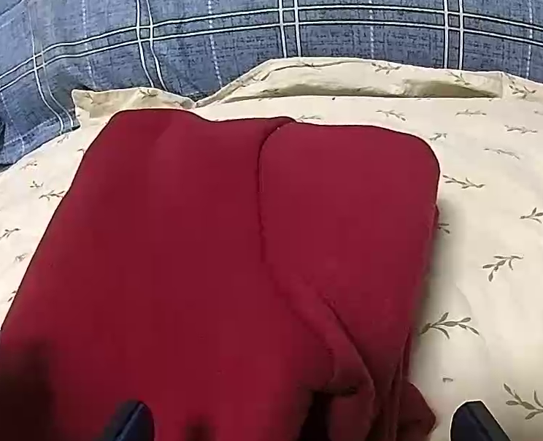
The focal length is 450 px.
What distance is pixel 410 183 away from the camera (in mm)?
190

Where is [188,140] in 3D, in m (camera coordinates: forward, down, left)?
(0.237, -0.043, 0.044)

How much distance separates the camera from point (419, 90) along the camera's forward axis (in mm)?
398

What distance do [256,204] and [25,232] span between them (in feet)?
0.80

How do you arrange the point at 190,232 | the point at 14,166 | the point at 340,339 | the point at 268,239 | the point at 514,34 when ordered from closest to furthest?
the point at 340,339, the point at 268,239, the point at 190,232, the point at 514,34, the point at 14,166

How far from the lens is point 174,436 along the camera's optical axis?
0.13 meters

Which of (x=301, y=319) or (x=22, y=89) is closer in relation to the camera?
(x=301, y=319)

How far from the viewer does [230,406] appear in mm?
127

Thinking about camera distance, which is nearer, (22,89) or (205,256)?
(205,256)

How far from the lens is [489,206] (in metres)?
0.25

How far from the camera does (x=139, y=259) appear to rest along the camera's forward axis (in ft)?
0.62

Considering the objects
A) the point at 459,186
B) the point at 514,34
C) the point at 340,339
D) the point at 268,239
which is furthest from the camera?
the point at 514,34

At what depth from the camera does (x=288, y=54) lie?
43.2 cm

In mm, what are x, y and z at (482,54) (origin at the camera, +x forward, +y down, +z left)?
(388, -170, -203)

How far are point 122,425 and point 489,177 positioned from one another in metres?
0.26

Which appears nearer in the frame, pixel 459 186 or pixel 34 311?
pixel 34 311

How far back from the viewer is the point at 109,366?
16.1 centimetres

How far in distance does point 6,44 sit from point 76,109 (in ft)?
0.49

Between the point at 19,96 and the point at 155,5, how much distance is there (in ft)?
0.71

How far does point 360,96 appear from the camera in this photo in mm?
409

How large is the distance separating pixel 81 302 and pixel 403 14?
1.235 ft

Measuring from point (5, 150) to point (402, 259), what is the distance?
57.2cm

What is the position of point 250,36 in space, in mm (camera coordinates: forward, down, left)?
(430, -188, 23)
